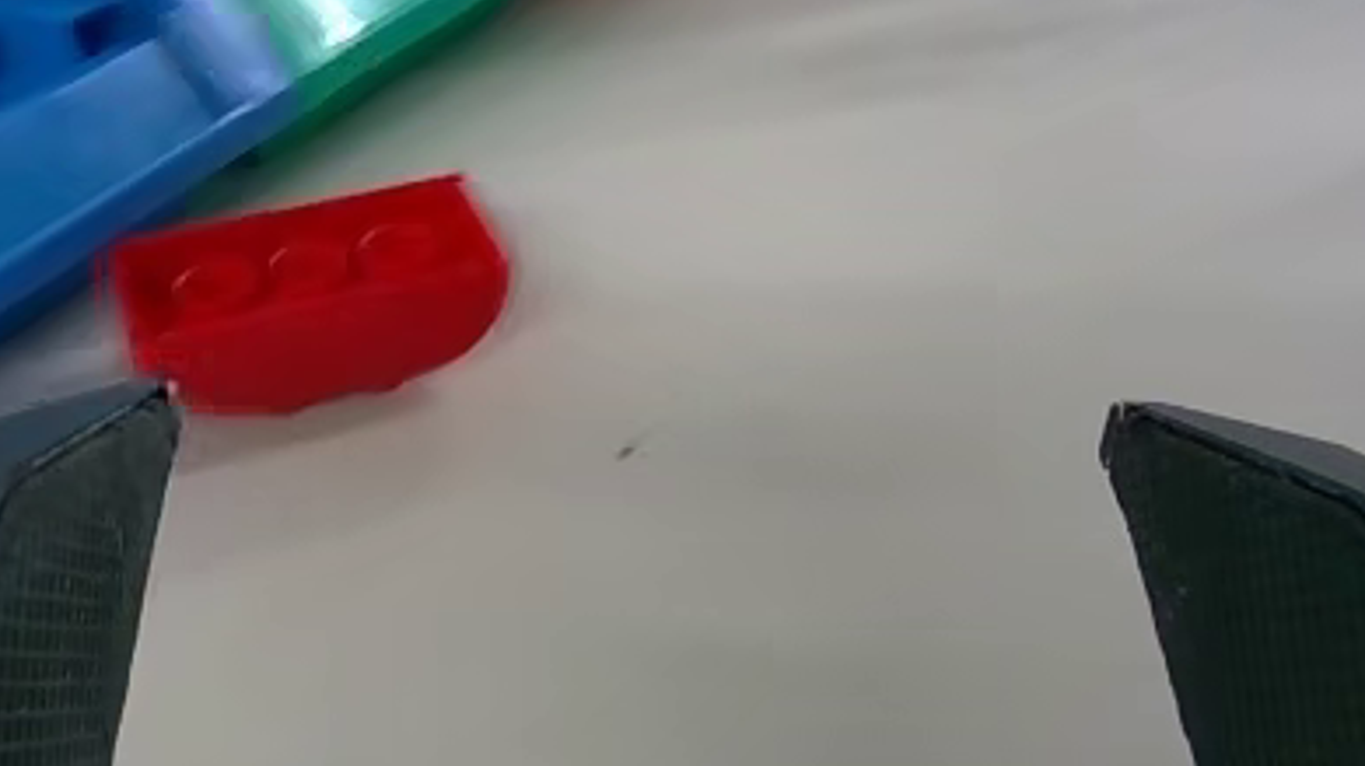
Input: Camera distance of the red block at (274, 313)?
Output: about 211 mm
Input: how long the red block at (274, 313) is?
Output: about 59 mm
